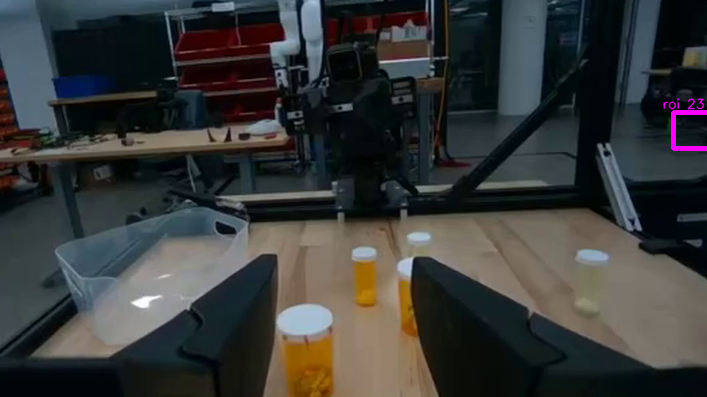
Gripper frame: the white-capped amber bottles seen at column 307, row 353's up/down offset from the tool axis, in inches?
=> 6.8 down
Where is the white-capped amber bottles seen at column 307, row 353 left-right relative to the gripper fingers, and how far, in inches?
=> 0.6 left
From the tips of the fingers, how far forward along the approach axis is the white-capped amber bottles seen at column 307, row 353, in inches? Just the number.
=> 7.3
